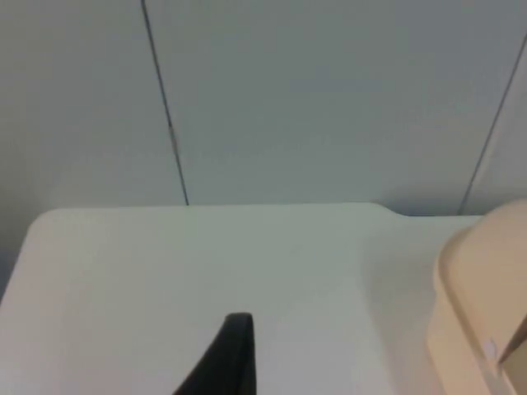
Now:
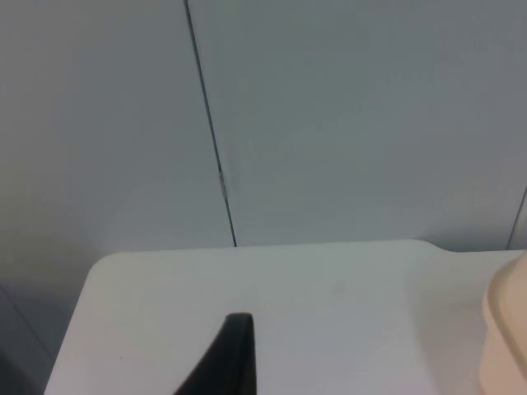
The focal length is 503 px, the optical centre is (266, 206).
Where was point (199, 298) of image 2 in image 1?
[146, 258]
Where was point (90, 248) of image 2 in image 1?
[28, 202]
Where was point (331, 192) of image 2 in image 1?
[287, 152]
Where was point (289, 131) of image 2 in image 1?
[245, 85]
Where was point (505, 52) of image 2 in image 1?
[473, 12]
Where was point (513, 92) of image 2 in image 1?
[478, 55]
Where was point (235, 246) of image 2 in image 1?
[188, 204]
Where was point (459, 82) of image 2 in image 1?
[424, 42]
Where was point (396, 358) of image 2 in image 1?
[345, 322]
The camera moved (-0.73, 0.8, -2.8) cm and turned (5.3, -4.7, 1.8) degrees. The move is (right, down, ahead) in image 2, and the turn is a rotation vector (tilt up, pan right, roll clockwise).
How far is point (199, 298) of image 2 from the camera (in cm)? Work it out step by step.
Match in image 1: (146, 258)
Lens distortion: small
With the camera's turn undone = (146, 258) rotated by (-5.3, 4.7, -1.8) degrees = (190, 308)
Shift in y = 308 - 298 = 10 px
Pixels from centre = 308 - 206 = 102 px
Depth = (focal length * move down - pixels from centre * move ahead) / shift = (503 * 0.8 - 102 * (-2.8)) / 10 = (402.4 - (-285.6)) / 10 = 688 / 10 = 68.8 cm
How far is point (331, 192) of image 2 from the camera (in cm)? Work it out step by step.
Match in image 1: (287, 152)
Lens distortion: small
With the camera's turn undone = (287, 152) rotated by (-5.3, 4.7, -1.8) degrees = (327, 197)
Shift in y = 197 - 192 = 5 px, too small to triangulate
Depth by eye ~ 68.0 cm
